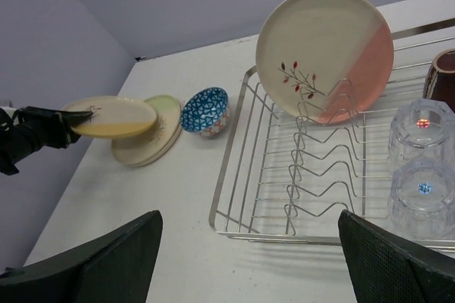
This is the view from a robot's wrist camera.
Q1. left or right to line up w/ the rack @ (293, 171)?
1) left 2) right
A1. 2

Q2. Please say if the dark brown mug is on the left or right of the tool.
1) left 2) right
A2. 2

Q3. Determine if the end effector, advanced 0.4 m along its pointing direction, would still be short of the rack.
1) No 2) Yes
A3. 1

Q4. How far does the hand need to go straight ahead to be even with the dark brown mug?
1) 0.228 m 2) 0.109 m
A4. 1

